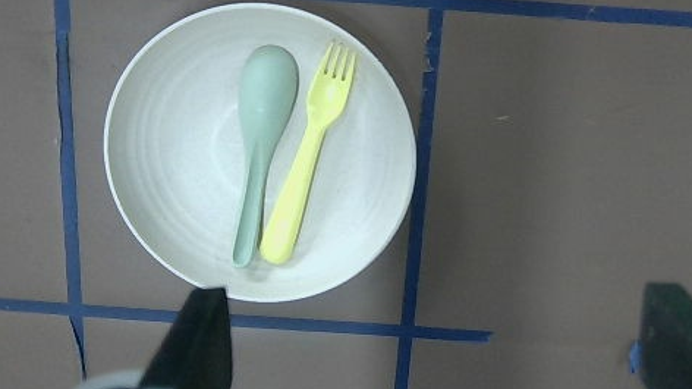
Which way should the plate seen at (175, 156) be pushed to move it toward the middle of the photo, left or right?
Right

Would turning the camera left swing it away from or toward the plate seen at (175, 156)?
Toward

